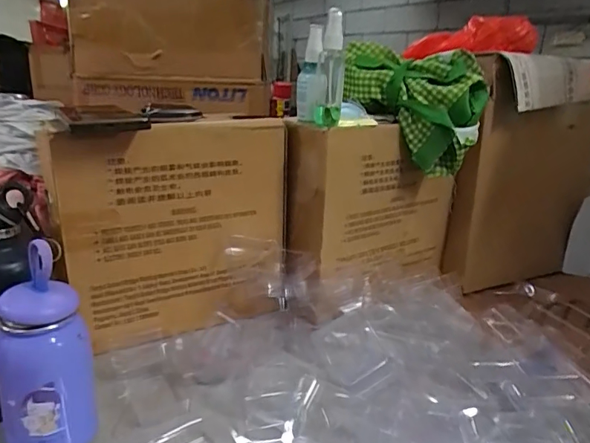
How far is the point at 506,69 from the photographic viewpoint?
68.3 cm

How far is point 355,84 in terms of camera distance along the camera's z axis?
2.258 feet

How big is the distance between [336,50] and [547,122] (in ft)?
1.355

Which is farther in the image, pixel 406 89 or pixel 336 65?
pixel 406 89

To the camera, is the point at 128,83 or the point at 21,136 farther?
the point at 128,83

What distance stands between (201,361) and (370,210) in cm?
30.6

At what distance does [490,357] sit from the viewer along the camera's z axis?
50.8cm

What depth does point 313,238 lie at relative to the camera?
2.053 feet

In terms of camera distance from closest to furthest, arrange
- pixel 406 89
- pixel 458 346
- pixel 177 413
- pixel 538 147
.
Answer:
pixel 177 413 < pixel 458 346 < pixel 406 89 < pixel 538 147

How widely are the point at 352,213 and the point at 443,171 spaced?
0.145 m

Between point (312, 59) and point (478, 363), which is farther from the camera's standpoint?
point (312, 59)

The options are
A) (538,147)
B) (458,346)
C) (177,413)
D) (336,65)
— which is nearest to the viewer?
(177,413)

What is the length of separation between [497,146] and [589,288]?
363mm

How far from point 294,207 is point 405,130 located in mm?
187

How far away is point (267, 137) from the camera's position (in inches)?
23.85

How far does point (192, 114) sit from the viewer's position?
0.595m

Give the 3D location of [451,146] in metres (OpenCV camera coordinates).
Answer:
(0.215, -0.103, 0.639)

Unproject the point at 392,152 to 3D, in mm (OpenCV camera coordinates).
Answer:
(137, -98, 652)

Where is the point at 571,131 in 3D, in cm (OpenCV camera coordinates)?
(48.5, -15.7, 81.3)

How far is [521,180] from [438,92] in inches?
11.13

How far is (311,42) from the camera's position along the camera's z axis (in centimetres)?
60.4

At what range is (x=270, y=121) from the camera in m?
0.607

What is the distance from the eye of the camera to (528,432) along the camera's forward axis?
0.425 meters
